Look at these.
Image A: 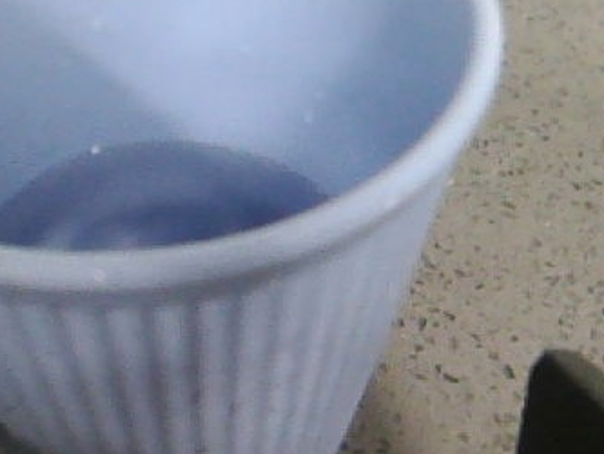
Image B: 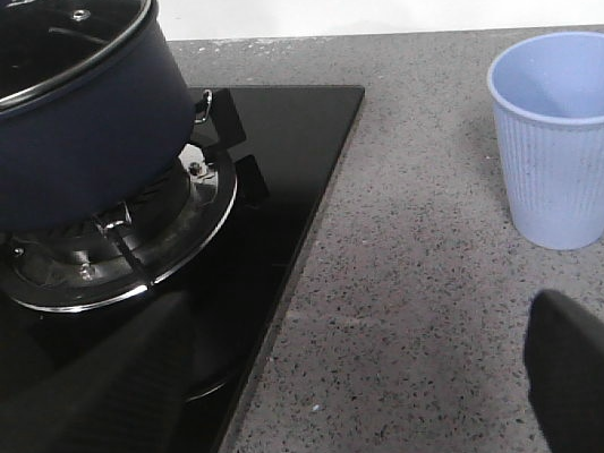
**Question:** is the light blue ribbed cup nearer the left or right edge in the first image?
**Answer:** left

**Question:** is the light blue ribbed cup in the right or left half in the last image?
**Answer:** right

